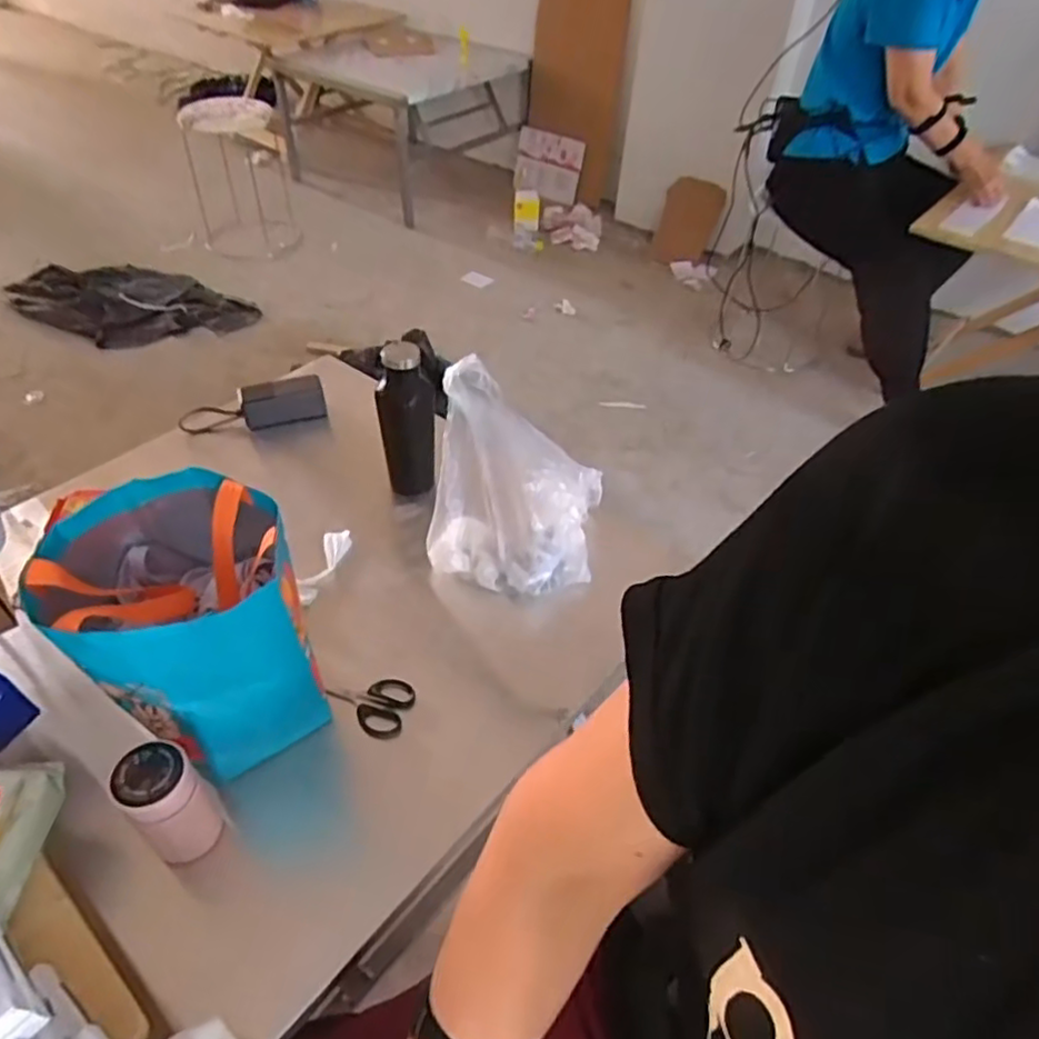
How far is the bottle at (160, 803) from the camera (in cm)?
62.6
